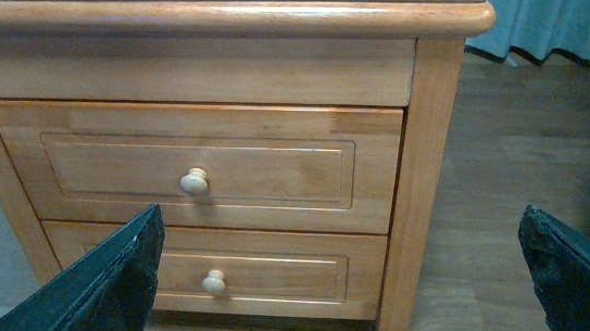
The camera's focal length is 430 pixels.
The drawer at pixel (284, 168) right of the gripper? No
The round pale wooden knob at pixel (195, 183) within 20 cm of the fingers' ends? No
